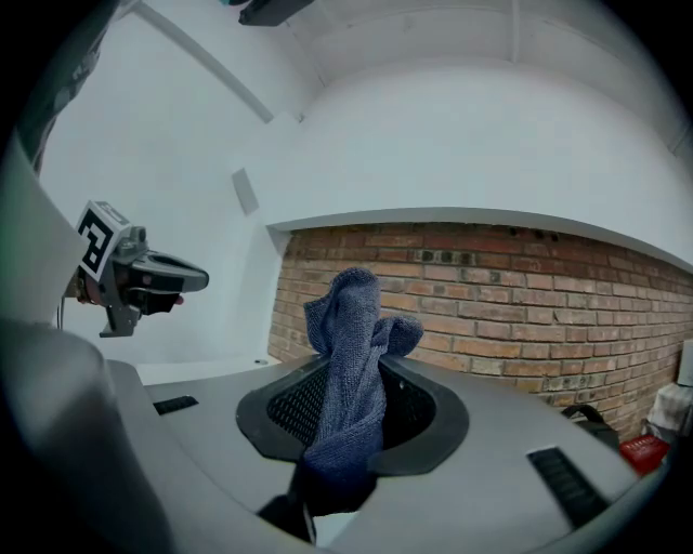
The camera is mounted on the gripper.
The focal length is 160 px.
depth from camera for point (x=364, y=216)
A rough figure will do.
Answer:
Maybe 58 cm.
From the camera's viewpoint, is point (x=208, y=341) closer in than the bunched dark blue knit cloth seen at (x=350, y=357)? True or false?
Answer:
false
Check whether the distance from the camera to point (x=352, y=197) exceeds 37 cm. True or false?
Answer:
true
Point (x=452, y=359) — depth? A rough figure will do.
Answer:
It's roughly 45 cm from the lens.
Are the camera and point (x=256, y=227) separated by more than 100 cm? True or false?
Answer:
false
